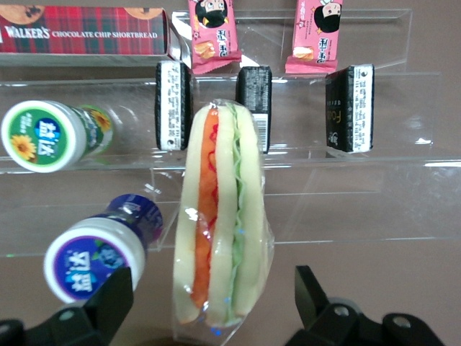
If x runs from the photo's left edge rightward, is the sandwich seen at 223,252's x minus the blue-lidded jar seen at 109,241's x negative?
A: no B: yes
A

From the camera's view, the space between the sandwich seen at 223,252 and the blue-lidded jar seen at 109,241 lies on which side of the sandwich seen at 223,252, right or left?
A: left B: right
A

